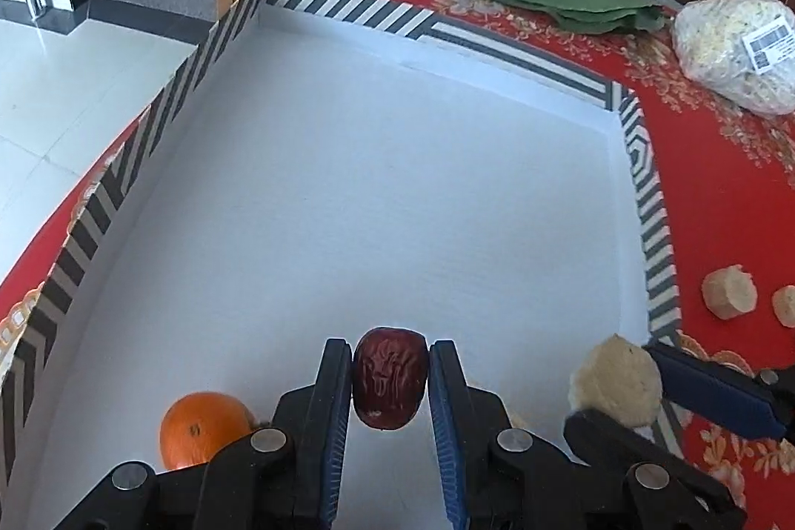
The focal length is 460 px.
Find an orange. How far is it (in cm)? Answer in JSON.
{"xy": [204, 429], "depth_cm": 11.0}
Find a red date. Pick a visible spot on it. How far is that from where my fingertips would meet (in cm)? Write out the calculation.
Where the fingertips would meet: pixel (386, 366), depth ≈ 13.1 cm
Red date: pixel (389, 376), depth ≈ 11.2 cm
Ahead = object depth - fingertip depth = 11.2 - 13.1 = -1.9 cm
Right of the fingertips ≈ 0.1 cm
Down from the fingertips ≈ -0.2 cm
Distance = sqrt(ahead^2 + right^2 + down^2) = sqrt((-1.9)^2 + 0.1^2 + (-0.2)^2) = 1.9 cm
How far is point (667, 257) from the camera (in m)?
0.174
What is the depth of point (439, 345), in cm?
11.7
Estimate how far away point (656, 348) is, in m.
0.130
